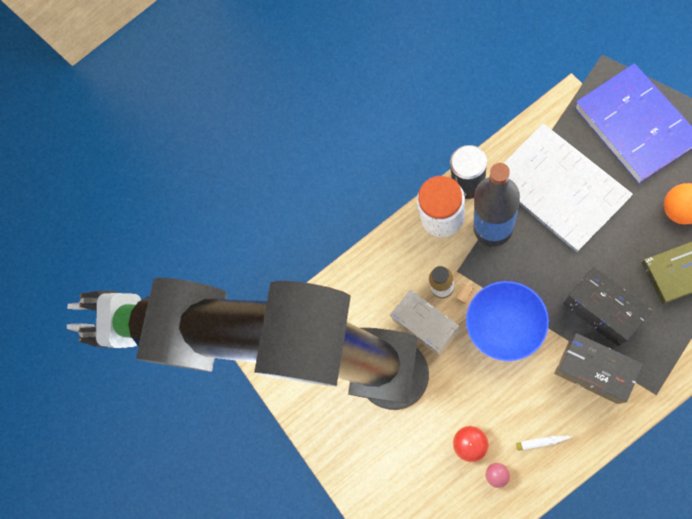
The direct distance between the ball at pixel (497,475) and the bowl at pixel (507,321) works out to 0.28 m.
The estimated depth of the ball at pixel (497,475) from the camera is 1.18 m.
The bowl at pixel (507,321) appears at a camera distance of 1.28 m.
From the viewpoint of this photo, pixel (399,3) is 2.27 m away.
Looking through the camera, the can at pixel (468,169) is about 1.24 m away.
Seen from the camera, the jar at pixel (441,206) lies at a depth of 1.23 m.
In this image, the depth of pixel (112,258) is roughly 2.23 m.
